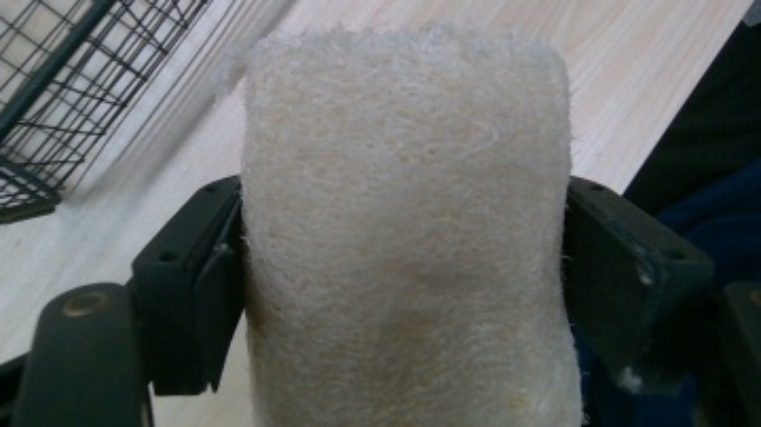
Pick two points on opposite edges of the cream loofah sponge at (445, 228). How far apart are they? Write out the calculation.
True size ~ 5.4 cm
Edges: (249, 236), (562, 224)
Size in pixels = sqrt((562 - 249)**2 + (236 - 224)**2) = 313 px
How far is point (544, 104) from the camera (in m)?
0.07
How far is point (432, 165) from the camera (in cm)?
7.0
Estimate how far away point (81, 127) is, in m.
0.18
